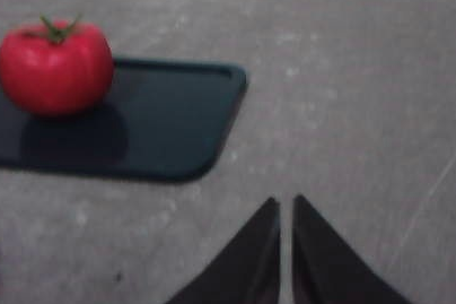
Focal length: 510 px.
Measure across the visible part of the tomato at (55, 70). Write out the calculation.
Actual size ≈ 7.5 cm
Edge pixels: (55, 20), (55, 115)
Apparent size = 115 − 20 = 95 px
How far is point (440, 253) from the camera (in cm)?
29.3
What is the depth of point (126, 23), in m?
0.574
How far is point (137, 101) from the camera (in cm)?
42.5
